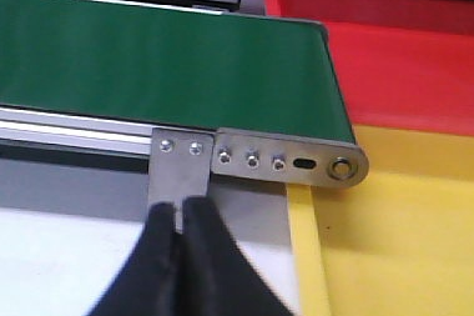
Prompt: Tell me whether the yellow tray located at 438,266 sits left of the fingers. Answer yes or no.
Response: no

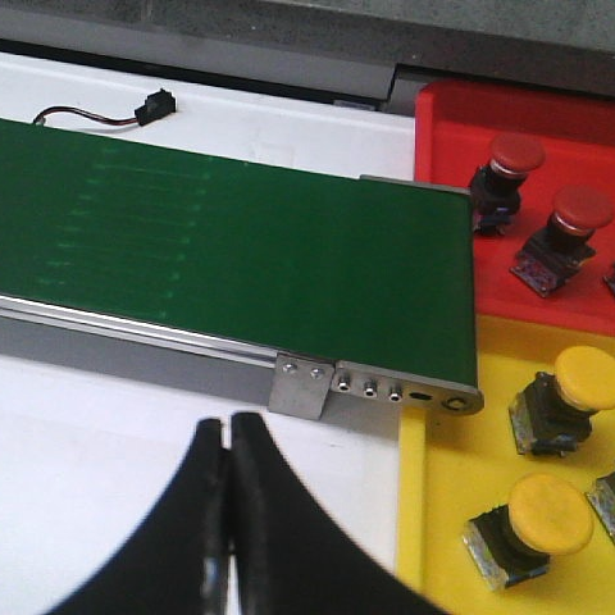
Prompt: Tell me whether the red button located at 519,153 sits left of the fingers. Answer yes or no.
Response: no

